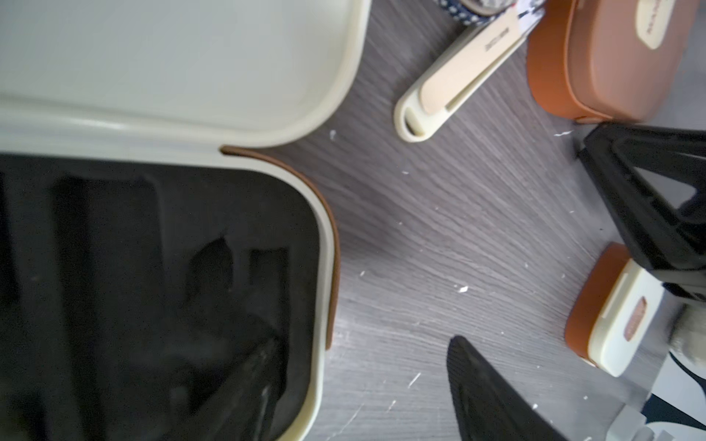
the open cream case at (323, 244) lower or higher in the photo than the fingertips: higher
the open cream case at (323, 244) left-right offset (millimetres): 13 left
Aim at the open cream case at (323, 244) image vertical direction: up
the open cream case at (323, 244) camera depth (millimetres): 92
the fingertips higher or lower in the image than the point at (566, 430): higher
